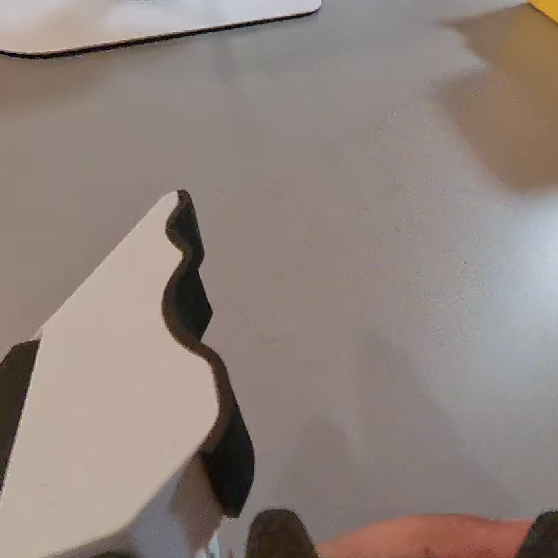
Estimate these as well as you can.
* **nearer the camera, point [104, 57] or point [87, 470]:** point [87, 470]
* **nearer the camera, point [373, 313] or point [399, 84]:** point [373, 313]
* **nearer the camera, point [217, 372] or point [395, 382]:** point [217, 372]
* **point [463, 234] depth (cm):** 27
